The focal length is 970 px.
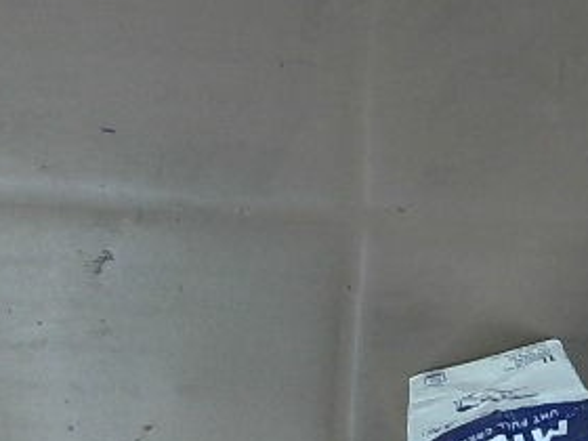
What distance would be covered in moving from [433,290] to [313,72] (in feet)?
0.383

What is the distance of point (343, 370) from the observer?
1.528 ft

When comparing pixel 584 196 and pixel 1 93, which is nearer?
pixel 584 196

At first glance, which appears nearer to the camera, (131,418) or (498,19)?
(498,19)

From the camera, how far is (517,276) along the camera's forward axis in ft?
1.485

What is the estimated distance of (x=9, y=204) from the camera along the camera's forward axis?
0.479 metres

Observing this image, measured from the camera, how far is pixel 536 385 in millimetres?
390

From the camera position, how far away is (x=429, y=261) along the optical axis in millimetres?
457

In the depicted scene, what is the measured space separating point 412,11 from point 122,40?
134 mm

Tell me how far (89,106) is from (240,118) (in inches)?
2.76

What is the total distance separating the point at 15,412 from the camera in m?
0.486

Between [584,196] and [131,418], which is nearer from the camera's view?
[584,196]

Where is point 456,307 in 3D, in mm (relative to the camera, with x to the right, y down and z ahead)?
(77, 42, 457)

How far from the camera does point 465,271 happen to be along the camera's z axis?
0.455 meters

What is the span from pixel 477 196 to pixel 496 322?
0.201 ft

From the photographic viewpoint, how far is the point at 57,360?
48.1 cm

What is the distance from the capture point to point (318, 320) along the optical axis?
46.5 centimetres

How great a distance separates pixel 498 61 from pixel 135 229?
18.8 centimetres

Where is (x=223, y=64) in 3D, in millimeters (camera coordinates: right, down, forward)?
(-32, -72, 462)

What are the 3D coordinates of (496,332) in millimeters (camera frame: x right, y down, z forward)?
(97, 54, 456)

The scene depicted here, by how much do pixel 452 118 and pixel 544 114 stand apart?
0.043 meters
